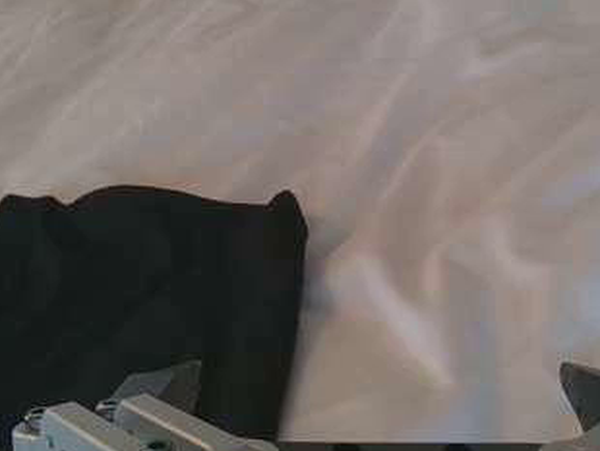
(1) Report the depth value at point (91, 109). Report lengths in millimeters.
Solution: Approx. 579 millimeters
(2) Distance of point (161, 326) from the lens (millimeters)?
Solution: Approx. 327 millimeters
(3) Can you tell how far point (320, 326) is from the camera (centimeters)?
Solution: Approx. 30.6 centimeters
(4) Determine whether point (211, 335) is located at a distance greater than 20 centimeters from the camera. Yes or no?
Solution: Yes
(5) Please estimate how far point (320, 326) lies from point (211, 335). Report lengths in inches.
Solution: Approx. 1.8 inches
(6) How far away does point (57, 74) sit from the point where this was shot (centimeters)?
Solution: Approx. 68.6 centimeters
